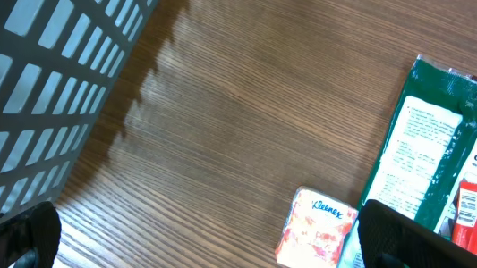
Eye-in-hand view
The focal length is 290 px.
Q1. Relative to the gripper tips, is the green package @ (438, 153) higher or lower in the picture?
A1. higher

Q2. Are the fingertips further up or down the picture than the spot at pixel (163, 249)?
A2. up

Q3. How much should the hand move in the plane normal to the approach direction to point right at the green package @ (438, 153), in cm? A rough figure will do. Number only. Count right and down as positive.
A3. (22, 8)

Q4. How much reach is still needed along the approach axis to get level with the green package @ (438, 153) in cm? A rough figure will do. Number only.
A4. 16

